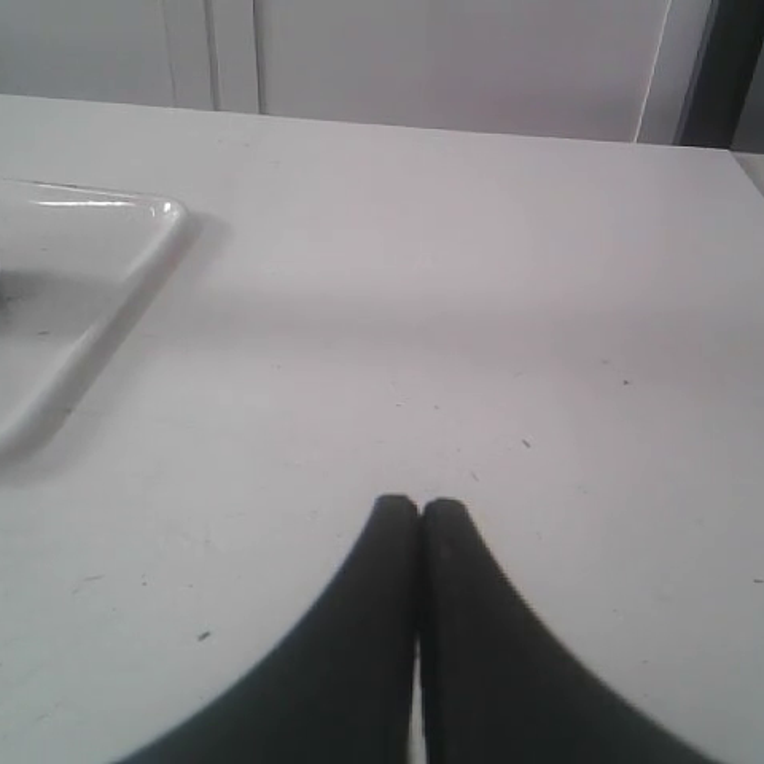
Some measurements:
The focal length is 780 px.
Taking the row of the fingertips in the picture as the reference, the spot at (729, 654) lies below it.
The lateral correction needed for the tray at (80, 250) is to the left.
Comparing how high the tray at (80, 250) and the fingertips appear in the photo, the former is higher.
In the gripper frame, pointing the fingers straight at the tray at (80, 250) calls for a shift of 20.8 centimeters left and 4.2 centimeters down.
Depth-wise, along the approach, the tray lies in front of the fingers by 38.7 centimeters.
